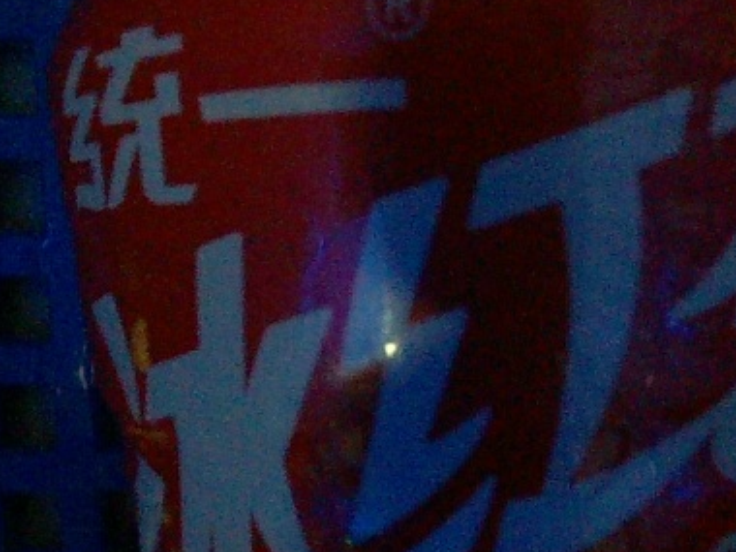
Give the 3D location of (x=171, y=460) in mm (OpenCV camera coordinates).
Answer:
(-16, 15, 61)

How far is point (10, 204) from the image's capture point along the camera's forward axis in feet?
0.33

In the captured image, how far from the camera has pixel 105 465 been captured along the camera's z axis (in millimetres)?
103

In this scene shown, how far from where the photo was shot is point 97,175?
6.3 centimetres

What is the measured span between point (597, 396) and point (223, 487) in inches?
1.14

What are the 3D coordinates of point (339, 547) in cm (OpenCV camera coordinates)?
(-0.2, 2.0, 5.7)

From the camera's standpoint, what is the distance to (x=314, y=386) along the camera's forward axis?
2.22 inches

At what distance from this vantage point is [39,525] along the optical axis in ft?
0.35

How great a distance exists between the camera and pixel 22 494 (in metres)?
0.10

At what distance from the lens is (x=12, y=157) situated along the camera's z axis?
3.79 inches

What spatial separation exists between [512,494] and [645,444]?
0.01 metres

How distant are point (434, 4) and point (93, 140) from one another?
30mm

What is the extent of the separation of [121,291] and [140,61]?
1.8 centimetres

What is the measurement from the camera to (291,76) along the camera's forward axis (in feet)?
0.18

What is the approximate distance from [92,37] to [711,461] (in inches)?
2.33

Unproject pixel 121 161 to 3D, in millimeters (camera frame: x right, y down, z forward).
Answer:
(-19, -9, 61)

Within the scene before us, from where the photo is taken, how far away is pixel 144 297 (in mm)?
62
